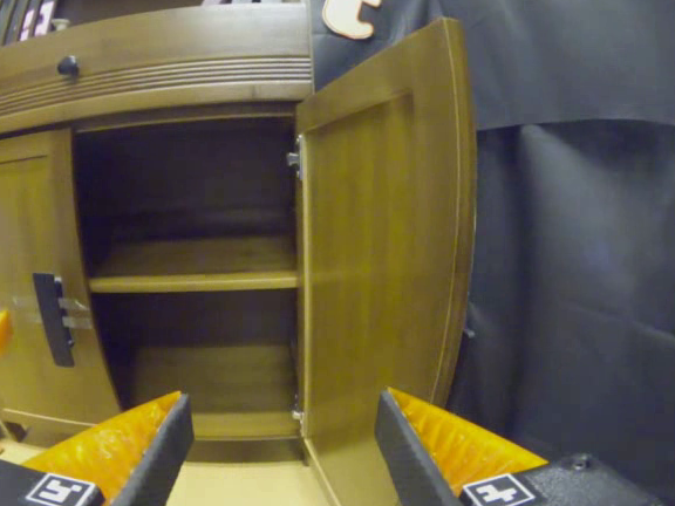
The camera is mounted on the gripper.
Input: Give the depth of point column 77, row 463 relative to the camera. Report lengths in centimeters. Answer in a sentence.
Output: That's 7.4 cm.
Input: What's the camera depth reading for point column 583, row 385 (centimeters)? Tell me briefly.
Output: Estimated at 65.4 cm.
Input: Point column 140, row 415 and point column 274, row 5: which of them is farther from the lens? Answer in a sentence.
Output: That's point column 274, row 5.
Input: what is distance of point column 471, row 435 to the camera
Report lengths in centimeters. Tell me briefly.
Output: 10.6 cm.
